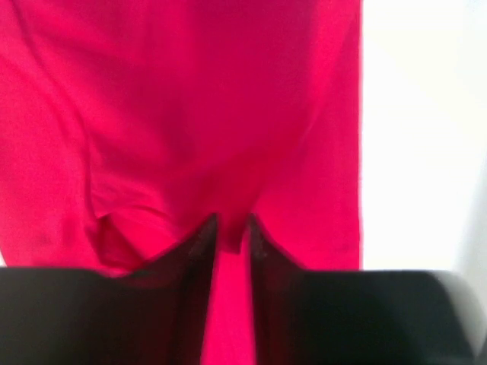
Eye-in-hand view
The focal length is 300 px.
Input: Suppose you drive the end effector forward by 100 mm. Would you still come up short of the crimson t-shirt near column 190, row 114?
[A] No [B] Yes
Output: A
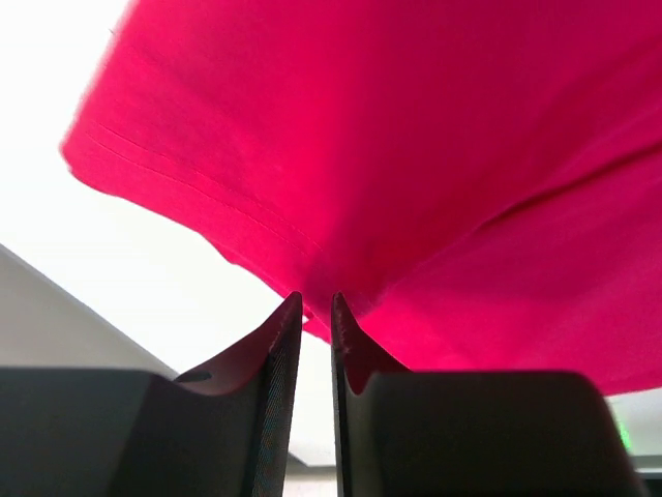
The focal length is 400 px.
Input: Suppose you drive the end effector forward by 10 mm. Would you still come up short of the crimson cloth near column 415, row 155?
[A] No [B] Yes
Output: B
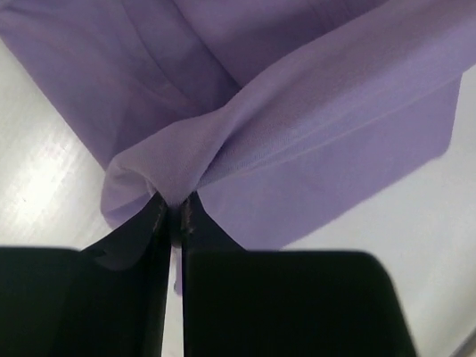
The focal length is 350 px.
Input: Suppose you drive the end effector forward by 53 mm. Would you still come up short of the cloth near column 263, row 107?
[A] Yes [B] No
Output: B
